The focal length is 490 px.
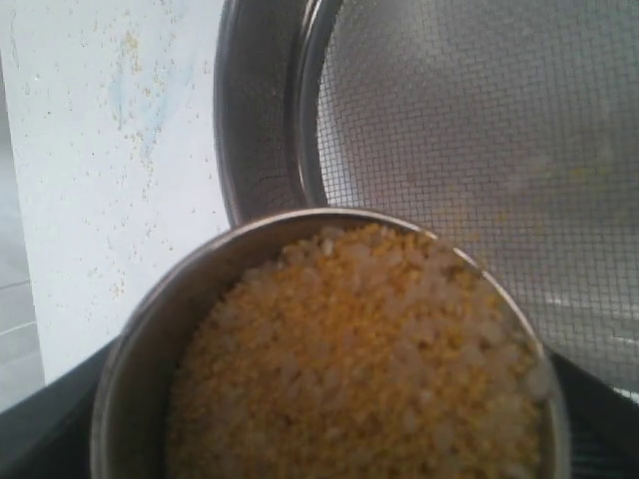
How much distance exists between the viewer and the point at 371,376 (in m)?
0.080

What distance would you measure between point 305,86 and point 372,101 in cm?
2.8

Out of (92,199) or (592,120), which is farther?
(92,199)

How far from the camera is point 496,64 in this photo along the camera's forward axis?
165 mm

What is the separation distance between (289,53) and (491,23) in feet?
0.240

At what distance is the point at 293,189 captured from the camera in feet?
0.642

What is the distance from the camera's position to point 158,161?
29.9 centimetres

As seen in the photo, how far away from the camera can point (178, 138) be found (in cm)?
28.4

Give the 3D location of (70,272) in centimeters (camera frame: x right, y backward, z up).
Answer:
(-20.1, -40.2, -4.5)

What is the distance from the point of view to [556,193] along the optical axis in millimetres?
160

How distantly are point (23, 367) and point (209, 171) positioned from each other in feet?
1.362

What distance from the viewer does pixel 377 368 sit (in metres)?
0.081

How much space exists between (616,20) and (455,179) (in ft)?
0.220

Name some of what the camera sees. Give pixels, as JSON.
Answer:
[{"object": "steel cup", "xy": [134, 368]}]

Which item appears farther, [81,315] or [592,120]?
[81,315]

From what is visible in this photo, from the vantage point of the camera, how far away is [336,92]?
20.0 cm

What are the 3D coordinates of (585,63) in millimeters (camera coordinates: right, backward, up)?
(80, -149, 47)

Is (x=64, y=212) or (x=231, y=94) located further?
(x=64, y=212)
